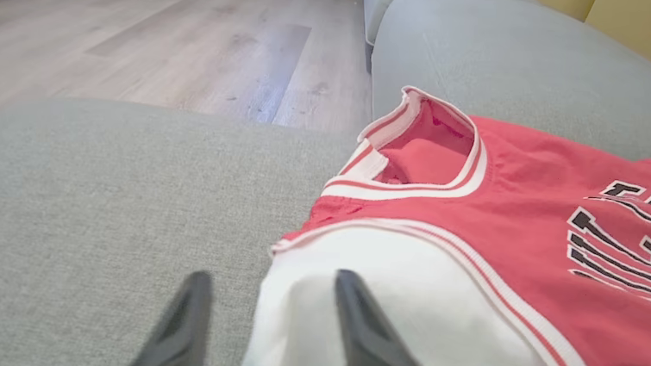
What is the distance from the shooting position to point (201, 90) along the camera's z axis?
1337mm

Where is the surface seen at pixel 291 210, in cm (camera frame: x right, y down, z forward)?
(-1.9, 1.6, 24.1)

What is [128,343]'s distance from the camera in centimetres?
14.7

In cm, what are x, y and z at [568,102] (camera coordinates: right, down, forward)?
(31.1, -10.0, 59.9)

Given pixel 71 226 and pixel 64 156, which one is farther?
pixel 64 156

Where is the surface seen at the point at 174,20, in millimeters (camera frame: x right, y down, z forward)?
(-683, -736, 1962)

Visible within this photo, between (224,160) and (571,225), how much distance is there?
213mm

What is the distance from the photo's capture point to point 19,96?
3.605ft

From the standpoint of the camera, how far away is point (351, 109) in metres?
1.427

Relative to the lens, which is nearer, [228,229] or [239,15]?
[228,229]

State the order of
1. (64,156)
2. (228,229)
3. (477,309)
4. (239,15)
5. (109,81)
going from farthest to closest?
(239,15)
(109,81)
(64,156)
(228,229)
(477,309)

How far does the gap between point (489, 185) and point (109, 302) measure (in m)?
0.231

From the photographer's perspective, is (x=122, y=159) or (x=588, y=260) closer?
(x=588, y=260)

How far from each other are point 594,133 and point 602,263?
0.375m

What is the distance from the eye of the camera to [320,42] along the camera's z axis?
2035 mm

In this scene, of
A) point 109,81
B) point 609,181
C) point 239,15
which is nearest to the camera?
point 609,181

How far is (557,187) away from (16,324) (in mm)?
317

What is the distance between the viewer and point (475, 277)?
0.511ft

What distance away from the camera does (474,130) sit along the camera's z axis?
1.036 feet

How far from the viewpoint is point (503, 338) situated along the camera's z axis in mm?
145

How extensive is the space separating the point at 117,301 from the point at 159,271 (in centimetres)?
2.4

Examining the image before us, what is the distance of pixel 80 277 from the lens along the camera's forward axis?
17.1cm

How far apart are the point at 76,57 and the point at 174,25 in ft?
1.926
